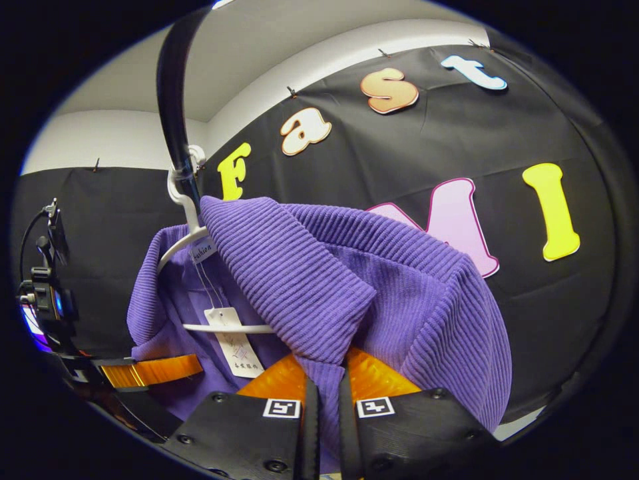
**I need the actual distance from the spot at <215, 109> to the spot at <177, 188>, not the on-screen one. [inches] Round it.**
Approximately 93 inches

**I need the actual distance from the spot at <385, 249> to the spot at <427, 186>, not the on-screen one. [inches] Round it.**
Approximately 18 inches

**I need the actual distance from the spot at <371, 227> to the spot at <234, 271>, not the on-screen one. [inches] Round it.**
Approximately 3 inches

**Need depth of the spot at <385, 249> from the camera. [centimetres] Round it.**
Approximately 11 centimetres

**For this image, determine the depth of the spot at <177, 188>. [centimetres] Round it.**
Approximately 15 centimetres

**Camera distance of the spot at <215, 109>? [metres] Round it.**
Approximately 1.65 metres

